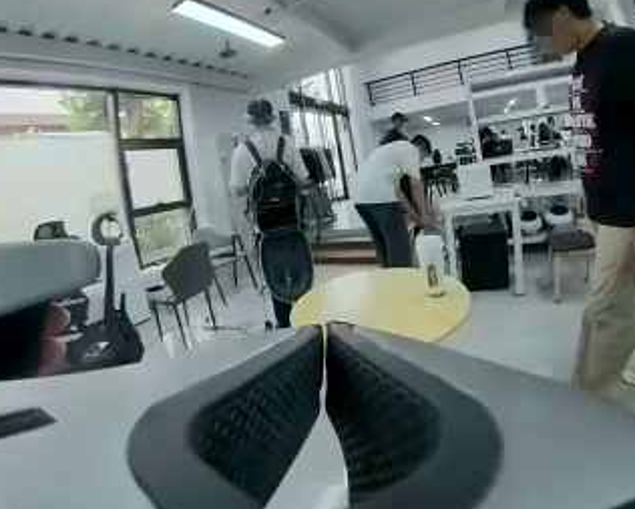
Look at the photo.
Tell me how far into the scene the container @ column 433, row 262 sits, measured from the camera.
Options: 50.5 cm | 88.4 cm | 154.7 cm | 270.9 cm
88.4 cm
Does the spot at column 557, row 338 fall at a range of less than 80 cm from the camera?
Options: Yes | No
No
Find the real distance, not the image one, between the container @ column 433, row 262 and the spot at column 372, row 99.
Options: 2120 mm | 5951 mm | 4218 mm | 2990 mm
5951 mm
